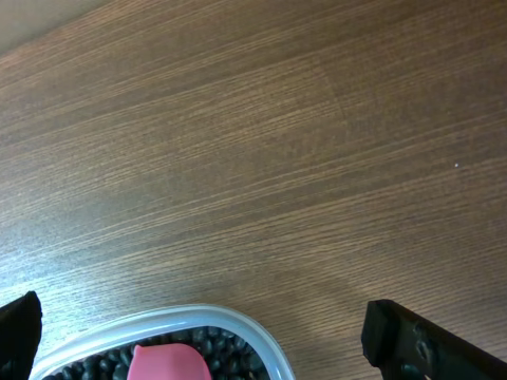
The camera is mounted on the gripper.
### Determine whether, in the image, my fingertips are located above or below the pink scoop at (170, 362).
Above.

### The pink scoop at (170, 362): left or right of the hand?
Left.

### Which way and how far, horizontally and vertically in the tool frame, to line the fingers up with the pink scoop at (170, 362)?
Left: 2.0 centimetres and down: 9.0 centimetres.

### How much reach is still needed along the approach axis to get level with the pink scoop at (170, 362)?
5.6 centimetres.

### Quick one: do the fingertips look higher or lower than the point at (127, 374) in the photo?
Higher.

